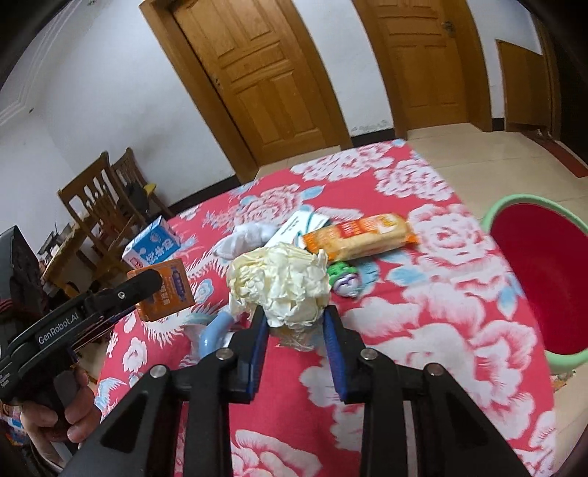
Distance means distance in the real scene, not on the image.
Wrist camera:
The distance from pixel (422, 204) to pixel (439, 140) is 164.3 cm.
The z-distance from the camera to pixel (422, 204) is 22.4 cm.
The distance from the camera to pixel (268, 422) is 13.9 cm.
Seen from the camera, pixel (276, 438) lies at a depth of 12.7 cm.
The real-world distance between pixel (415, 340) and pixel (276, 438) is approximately 12.6 cm.
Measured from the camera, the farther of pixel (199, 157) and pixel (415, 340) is pixel (199, 157).
